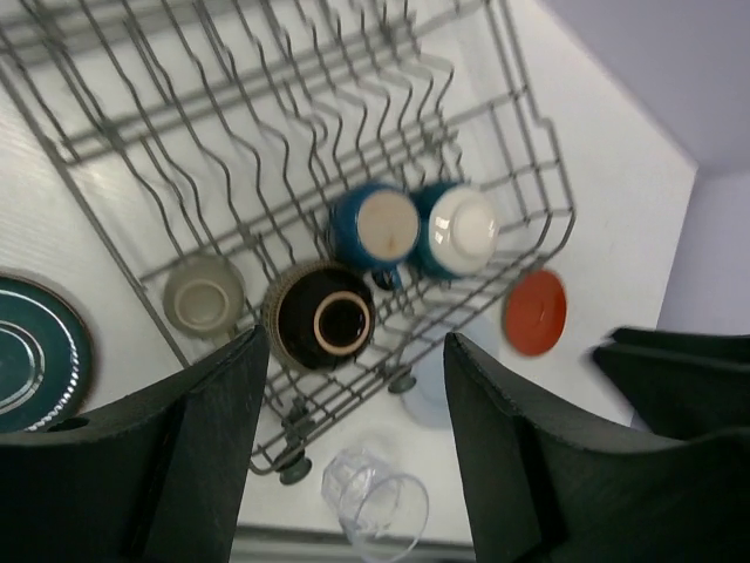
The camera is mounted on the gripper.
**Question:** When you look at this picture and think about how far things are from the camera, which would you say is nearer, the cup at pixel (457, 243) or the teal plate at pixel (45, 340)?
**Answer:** The teal plate.

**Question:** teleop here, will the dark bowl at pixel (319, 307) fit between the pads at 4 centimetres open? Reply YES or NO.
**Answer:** NO.

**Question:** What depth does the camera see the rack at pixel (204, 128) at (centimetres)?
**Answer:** 39.7 centimetres.

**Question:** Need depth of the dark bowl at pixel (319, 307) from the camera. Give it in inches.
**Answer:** 15.3 inches.

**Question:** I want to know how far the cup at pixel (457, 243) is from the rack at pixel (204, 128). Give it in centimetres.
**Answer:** 25.6 centimetres.

